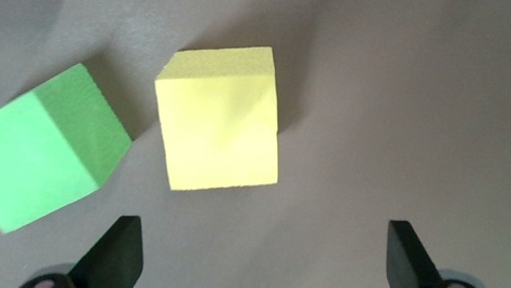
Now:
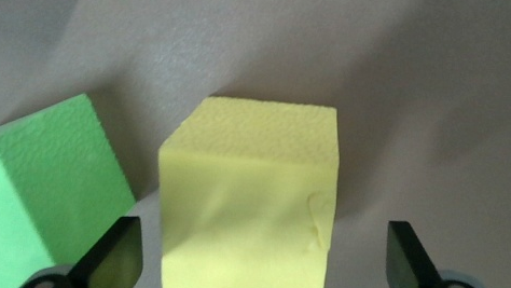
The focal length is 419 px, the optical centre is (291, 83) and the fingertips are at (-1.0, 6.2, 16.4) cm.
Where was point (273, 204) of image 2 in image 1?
[236, 105]
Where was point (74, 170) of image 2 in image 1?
[87, 116]
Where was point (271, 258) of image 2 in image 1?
[239, 144]
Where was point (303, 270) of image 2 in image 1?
[262, 147]
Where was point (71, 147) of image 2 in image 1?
[82, 99]
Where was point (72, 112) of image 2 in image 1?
[76, 76]
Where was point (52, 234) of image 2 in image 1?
[84, 156]
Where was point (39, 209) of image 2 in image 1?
[72, 140]
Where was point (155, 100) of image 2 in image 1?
[137, 60]
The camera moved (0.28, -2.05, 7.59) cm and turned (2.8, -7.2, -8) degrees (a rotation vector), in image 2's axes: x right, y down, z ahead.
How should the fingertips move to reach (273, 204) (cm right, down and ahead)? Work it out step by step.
Match in image 1: (236, 105)
Lens distortion: small
Without the rotation = (236, 105) rotated by (-2.8, 7.2, 8) degrees = (285, 121)
Parallax in y = 121 − 204 = -83 px
Pixels from centre = 121 − 83 = 38 px
Depth = (focal length × move down − pixels from centre × move ahead) ÷ parallax = (419 × (-2.05) − 38 × 7.59) ÷ (-83) = (-858.95 − 288.42) ÷ (-83) = -1147.37 ÷ (-83) = 13.8 cm
Right of the camera = (x − centre x) × depth ÷ focal length = (273 − 291) × 13.8 ÷ 419 = -0.6 cm
Down from the camera = (y − centre y) × depth ÷ focal length = (204 − 83) × 13.8 ÷ 419 = 4.0 cm
Offset = (right, down, depth) − fingertips = (-0.6, 4.0, 13.8) − (-1.0, 6.2, 16.4) = (0.4, -2.2, -2.6) cm
Would closing now pinch that exact spot? no
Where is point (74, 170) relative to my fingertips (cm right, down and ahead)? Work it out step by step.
Match in image 1: (87, 116)
Lens distortion: small
Without the rotation = (87, 116) rotated by (-2.8, 7.2, 8) degrees = (144, 111)
Parallax in x = 144 − 74 = 70 px
Pixels from centre = 144 − 291 = -147 px
Depth = (focal length × move right − pixels from centre × move ahead) ÷ parallax = (419 × 0.28 − (-147) × 7.59) ÷ 70 = (117.32 − (-1115.73)) ÷ 70 = 1233.05 ÷ 70 = 17.6 cm
Right of the camera = (x − centre x) × depth ÷ focal length = (74 − 291) × 17.6 ÷ 419 = -9.1 cm
Down from the camera = (y − centre y) × depth ÷ focal length = (170 − 83) × 17.6 ÷ 419 = 3.7 cm
Offset = (right, down, depth) − fingertips = (-9.1, 3.7, 17.6) − (-1.0, 6.2, 16.4) = (-8.1, -2.5, 1.2) cm
Would closing now pinch that exact spot? no
